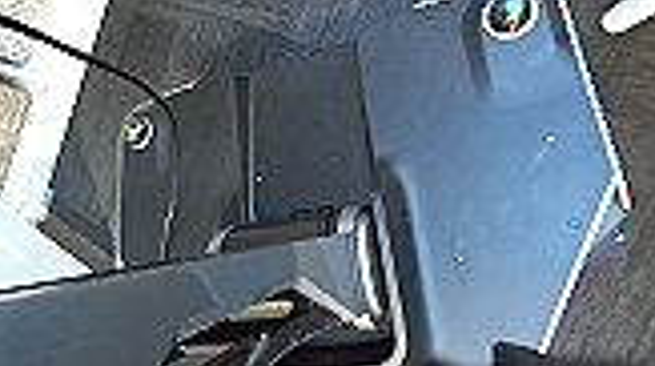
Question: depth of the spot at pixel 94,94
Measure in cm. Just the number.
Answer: 94.7

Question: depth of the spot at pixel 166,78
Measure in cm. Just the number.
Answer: 93.1

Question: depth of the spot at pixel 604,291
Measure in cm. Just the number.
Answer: 65.8

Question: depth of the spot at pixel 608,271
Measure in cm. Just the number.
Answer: 65.6

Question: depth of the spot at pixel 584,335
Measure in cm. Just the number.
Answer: 66.5

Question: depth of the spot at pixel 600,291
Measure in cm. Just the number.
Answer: 66.0

